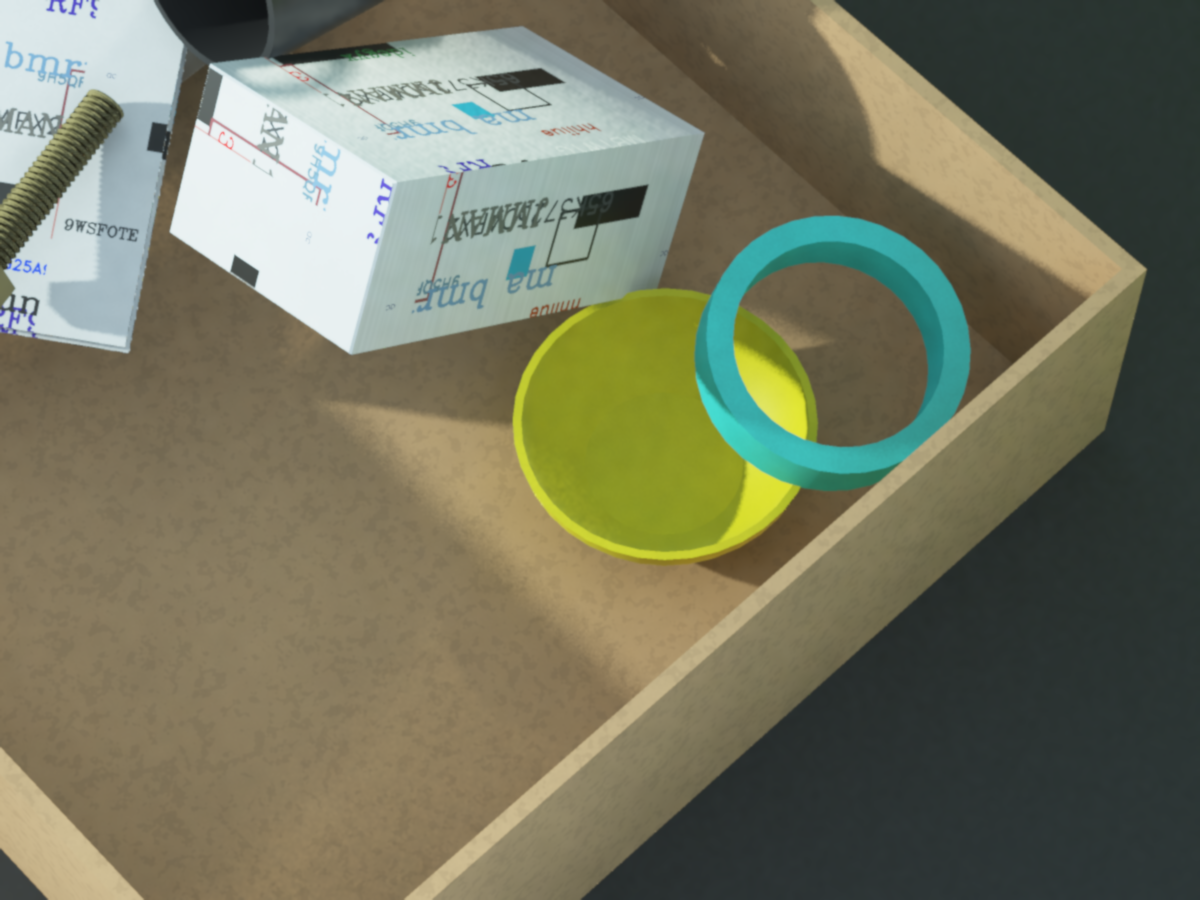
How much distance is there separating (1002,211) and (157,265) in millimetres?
323

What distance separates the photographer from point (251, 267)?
125.8cm

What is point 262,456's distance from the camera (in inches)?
53.21

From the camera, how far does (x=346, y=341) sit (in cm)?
123.4

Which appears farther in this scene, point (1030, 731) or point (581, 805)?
point (1030, 731)

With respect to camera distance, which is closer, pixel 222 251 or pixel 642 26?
pixel 222 251

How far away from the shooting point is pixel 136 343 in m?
1.373

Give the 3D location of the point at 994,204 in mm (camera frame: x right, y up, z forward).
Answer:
(139, 86, 1294)

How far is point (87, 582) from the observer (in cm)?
132.9

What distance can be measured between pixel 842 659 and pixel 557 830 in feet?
0.521

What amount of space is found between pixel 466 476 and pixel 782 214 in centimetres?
16.2

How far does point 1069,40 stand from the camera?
1.436 meters

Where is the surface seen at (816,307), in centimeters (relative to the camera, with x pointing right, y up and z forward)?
(8.1, 5.3, 137.9)

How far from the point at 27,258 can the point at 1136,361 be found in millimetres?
410

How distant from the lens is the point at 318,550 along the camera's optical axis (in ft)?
4.377

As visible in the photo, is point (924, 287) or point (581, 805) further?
point (924, 287)

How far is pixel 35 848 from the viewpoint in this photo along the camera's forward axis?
1.219 m
